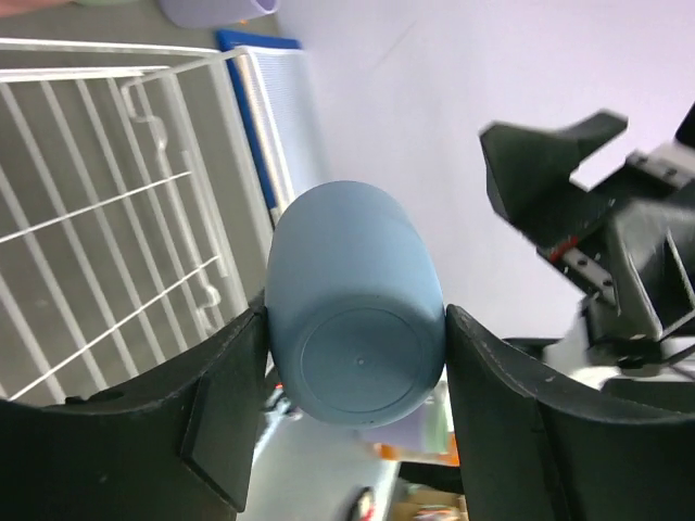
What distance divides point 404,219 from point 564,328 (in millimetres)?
733

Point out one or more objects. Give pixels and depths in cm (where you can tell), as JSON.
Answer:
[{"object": "lavender cup", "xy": [217, 9]}, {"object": "light blue cup", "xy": [353, 315], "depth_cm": 12.0}]

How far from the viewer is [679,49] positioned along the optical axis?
0.56 meters

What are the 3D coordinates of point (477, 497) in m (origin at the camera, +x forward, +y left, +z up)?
(0.104, -0.031, -0.058)

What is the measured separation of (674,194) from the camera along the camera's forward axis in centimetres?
24.9

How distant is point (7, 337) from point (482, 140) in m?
0.33

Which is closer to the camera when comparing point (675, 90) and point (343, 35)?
point (675, 90)

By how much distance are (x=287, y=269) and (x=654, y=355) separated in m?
0.34

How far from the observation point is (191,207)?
1.464 ft

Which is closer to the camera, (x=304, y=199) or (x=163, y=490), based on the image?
(x=163, y=490)

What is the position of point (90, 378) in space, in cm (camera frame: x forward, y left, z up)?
(32.9, 20.5, -9.2)

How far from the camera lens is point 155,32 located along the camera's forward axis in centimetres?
41.6

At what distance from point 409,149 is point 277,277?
0.63 m

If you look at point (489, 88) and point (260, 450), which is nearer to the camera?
point (260, 450)

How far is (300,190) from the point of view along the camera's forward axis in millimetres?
666

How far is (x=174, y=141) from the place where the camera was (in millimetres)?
431

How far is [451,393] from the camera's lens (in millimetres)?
131

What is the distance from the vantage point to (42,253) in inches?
11.90
